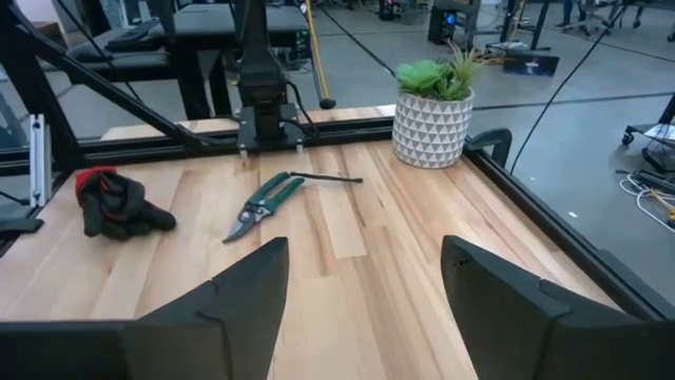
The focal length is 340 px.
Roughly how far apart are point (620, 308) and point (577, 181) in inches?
84.05

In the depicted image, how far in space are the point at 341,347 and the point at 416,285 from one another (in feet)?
0.387

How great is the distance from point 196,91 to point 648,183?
254.3 cm

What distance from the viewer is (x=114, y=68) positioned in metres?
0.976

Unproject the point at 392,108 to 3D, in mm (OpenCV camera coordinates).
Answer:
(143, -207, 838)

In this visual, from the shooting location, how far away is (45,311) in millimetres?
373

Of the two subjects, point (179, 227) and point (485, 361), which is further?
point (179, 227)

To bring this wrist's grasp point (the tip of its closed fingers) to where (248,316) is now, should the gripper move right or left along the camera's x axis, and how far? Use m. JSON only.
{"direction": "left", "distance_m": 0.028}

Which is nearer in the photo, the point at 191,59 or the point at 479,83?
the point at 191,59

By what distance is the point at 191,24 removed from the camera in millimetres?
1029

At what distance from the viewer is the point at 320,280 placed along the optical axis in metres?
0.407

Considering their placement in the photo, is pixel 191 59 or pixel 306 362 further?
pixel 191 59

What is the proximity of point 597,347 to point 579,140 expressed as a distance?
3123 millimetres

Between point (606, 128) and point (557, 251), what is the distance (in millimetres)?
3038

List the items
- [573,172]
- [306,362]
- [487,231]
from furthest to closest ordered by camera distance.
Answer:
[573,172] → [487,231] → [306,362]

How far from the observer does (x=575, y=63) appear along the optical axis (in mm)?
4180

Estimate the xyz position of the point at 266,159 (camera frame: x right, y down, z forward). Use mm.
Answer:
(-129, -61, 643)

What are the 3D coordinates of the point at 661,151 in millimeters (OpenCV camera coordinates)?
(2144, -269, 2213)

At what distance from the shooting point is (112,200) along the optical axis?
0.464m

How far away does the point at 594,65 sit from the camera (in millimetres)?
4134

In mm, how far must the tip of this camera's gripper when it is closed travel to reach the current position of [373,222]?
388

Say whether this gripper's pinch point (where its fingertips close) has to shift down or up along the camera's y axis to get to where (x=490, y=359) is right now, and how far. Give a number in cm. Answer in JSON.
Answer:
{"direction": "down", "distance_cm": 2.0}

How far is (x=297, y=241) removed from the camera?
0.463m

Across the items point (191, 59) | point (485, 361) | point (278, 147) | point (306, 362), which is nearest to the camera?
point (485, 361)

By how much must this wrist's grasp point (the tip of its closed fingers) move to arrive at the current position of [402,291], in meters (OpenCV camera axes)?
(0.067, 0.096, 0.283)

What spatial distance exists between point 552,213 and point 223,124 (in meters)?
0.655

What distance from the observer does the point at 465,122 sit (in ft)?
1.912
